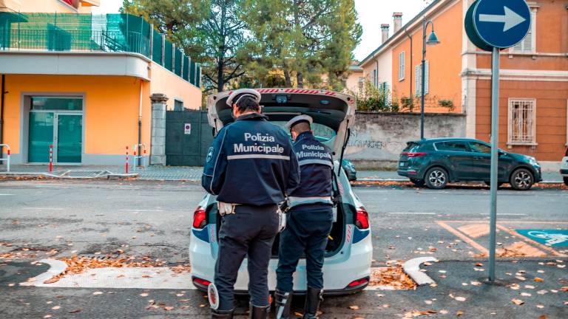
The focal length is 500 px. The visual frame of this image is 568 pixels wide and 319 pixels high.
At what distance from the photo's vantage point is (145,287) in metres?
5.16

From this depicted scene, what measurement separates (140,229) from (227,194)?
5.30 metres

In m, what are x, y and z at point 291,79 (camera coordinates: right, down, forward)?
(0.55, -5.70, 35.41)

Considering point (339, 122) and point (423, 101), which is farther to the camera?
point (423, 101)

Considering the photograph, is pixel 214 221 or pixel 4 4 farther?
pixel 4 4

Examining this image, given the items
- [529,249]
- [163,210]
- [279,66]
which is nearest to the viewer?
[529,249]

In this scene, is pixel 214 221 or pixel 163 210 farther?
pixel 163 210

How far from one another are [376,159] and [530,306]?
18.3m

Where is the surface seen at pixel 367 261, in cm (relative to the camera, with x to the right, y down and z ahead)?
(77, 94, 459)

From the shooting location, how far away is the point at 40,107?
22.2 m

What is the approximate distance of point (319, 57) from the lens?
29500 mm

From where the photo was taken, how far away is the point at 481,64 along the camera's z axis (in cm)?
2311

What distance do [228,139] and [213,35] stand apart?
34415 mm

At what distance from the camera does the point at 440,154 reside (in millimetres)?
15500

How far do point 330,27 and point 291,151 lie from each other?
1060 inches

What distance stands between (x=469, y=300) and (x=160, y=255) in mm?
3919

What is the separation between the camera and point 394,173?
20.7 metres

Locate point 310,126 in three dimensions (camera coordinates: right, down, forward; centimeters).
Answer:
(24, -30, 451)

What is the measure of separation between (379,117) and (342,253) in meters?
18.9

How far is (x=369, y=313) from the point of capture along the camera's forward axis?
445cm

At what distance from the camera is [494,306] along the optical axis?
4613 millimetres

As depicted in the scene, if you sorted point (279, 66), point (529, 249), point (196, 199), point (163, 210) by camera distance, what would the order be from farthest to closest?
point (279, 66)
point (196, 199)
point (163, 210)
point (529, 249)

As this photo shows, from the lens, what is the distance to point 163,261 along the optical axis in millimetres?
6387
